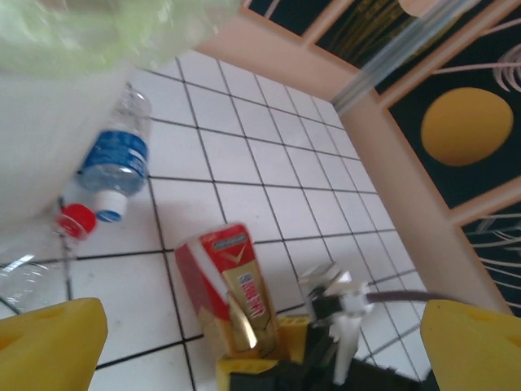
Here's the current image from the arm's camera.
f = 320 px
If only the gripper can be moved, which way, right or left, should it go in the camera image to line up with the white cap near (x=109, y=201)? Left
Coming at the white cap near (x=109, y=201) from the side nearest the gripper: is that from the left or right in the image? Right
